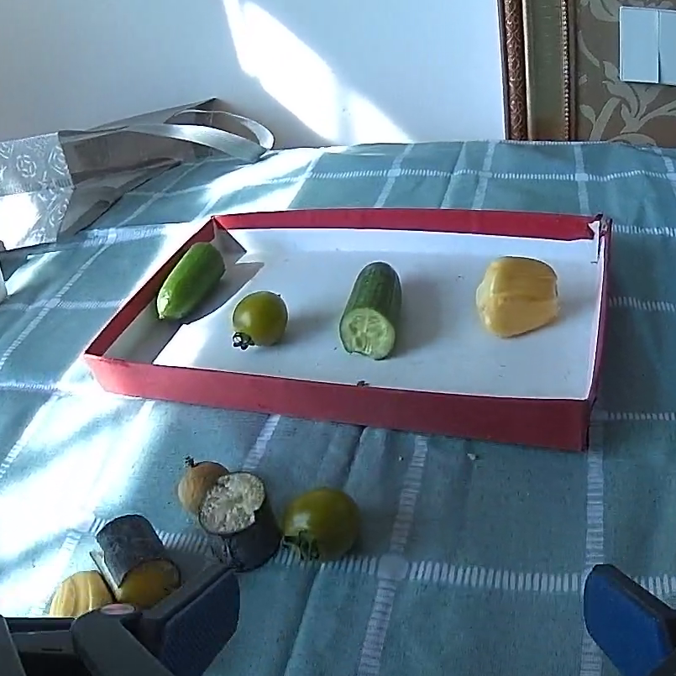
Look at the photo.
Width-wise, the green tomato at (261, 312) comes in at 36 millimeters.
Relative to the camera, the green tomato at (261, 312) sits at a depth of 377 millimeters.
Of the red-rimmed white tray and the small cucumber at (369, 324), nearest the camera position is the red-rimmed white tray.
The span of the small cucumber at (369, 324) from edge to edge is 31 millimeters.
